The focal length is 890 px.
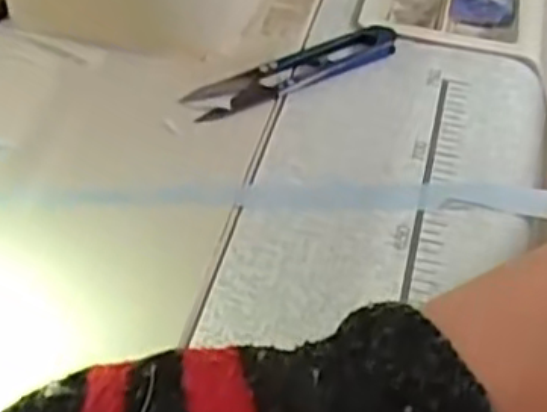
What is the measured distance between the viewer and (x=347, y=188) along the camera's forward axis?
0.366 meters

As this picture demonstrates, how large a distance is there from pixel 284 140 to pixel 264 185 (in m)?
0.028

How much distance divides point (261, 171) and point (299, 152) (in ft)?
0.070

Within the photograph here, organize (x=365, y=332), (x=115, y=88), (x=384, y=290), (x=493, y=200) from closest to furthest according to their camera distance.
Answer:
(x=365, y=332) → (x=384, y=290) → (x=493, y=200) → (x=115, y=88)

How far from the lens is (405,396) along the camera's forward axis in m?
0.236

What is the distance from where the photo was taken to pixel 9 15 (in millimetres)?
428

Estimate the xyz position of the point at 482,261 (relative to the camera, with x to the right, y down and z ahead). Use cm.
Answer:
(7.9, 2.1, 33.9)

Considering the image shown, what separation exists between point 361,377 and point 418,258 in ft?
0.345

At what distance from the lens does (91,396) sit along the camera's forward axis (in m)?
0.240

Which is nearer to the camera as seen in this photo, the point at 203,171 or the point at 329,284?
the point at 329,284

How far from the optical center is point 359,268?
0.334 m

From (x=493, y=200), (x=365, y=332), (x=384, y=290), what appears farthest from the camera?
(x=493, y=200)

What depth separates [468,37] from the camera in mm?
436

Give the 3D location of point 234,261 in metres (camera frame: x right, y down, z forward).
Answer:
(-0.015, 0.021, 0.336)

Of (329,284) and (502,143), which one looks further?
(502,143)

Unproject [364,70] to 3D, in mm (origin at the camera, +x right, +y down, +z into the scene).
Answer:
(42, -63, 413)

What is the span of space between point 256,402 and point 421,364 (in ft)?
0.149

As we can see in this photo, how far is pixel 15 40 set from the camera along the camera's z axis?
0.421 metres

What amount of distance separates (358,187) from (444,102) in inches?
2.61

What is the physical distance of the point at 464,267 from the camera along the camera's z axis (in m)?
0.336

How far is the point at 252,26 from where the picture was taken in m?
0.428

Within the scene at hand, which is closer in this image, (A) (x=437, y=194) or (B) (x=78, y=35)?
(A) (x=437, y=194)
